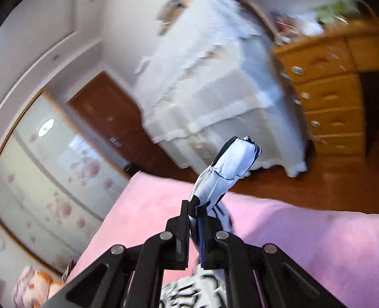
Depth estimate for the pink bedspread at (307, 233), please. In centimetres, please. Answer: roughly 19 centimeters
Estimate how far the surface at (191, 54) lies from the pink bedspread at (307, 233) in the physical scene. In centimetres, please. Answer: roughly 97 centimeters
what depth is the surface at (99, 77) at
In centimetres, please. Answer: roughly 239 centimeters
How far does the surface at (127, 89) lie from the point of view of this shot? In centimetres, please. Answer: roughly 261 centimeters
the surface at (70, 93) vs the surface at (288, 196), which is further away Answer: the surface at (70, 93)
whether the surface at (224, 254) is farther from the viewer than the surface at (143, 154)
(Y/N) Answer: N
